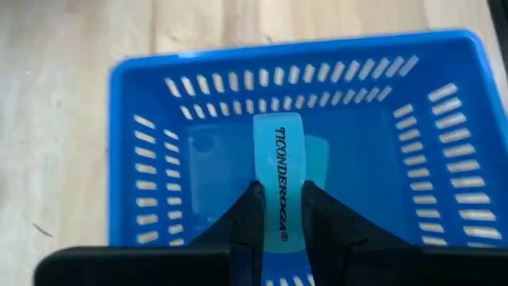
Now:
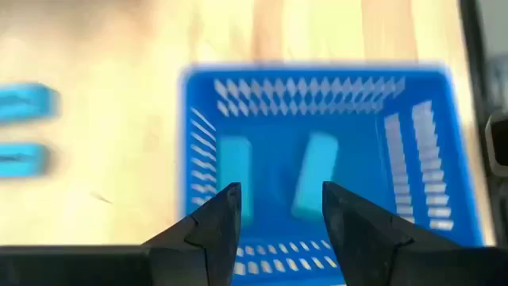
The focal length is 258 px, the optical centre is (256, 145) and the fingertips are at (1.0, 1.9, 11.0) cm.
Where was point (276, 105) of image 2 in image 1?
[251, 101]
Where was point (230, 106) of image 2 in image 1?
[192, 107]
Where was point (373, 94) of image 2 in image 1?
[375, 79]
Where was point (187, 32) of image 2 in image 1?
[149, 31]
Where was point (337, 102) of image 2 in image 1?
[329, 92]
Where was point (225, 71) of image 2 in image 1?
[171, 61]
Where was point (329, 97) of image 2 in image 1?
[317, 86]
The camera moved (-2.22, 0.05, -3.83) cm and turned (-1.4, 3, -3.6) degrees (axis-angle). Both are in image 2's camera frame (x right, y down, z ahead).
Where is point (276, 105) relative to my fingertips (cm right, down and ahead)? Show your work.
In image 1: (251, 101)
Lens distortion: small
Corrected for the turn = (251, 101) rotated by (1.4, -3, 3.6) degrees = (240, 94)
Parallax in x = 240 - 276 = -36 px
Pixels from centre = 240 - 256 = -16 px
Depth = (focal length * move right - pixels from centre * move ahead) / parallax = (258 * (-2.22) - (-16) * (-3.83)) / (-36) = (-572.76 - 61.28) / (-36) = -634.04 / (-36) = 17.6 cm
Right of the camera = (x - centre x) * depth / focal length = (276 - 256) * 17.6 / 258 = 1.4 cm
Down from the camera = (y - centre y) * depth / focal length = (105 - 145) * 17.6 / 258 = -2.7 cm
Offset = (right, down, depth) - fingertips = (1.4, -2.7, 17.6) - (1.0, 1.9, 11.0) = (0.4, -4.6, 6.6) cm
If I closed now, would that point be between the fingertips? no
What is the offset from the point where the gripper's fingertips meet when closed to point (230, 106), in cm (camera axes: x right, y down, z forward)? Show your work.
In image 1: (192, 107)
Lens distortion: small
Corrected for the turn = (192, 107) rotated by (1.4, -3, 3.6) degrees = (180, 95)
Parallax in x = 180 - 230 = -50 px
Pixels from centre = 180 - 256 = -76 px
Depth = (focal length * move right - pixels from centre * move ahead) / parallax = (258 * (-2.22) - (-76) * (-3.83)) / (-50) = (-572.76 - 291.08) / (-50) = -863.84 / (-50) = 17.3 cm
Right of the camera = (x - centre x) * depth / focal length = (230 - 256) * 17.3 / 258 = -1.7 cm
Down from the camera = (y - centre y) * depth / focal length = (106 - 145) * 17.3 / 258 = -2.6 cm
Offset = (right, down, depth) - fingertips = (-1.7, -2.6, 17.3) - (1.0, 1.9, 11.0) = (-2.7, -4.5, 6.3) cm
If I closed now, would that point be between the fingertips? no
